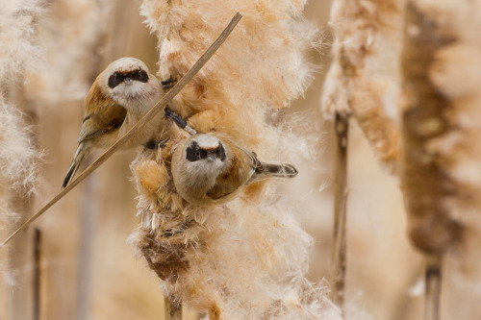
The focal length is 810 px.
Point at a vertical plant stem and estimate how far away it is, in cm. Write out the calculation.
Location: (340, 209)
Edges: (340, 307), (341, 114)
Span in the image = sqrt((341 - 340)^2 + (307 - 114)^2) = 193 px
Actual span: about 12.8 cm
Depth = focal length * actual span / span in the image = 810 * 12.8 / 193 = 53.7 cm
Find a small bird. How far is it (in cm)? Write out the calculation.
Location: (116, 109)
Edges: (62, 186), (146, 66)
Span in the image = sqrt((146 - 62)^2 + (186 - 66)^2) = 146 px
Actual span: about 9.0 cm
Depth = focal length * actual span / span in the image = 810 * 9.0 / 146 = 49.9 cm
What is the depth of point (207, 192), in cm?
46.1
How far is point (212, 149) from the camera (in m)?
0.455
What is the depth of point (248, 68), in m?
0.485
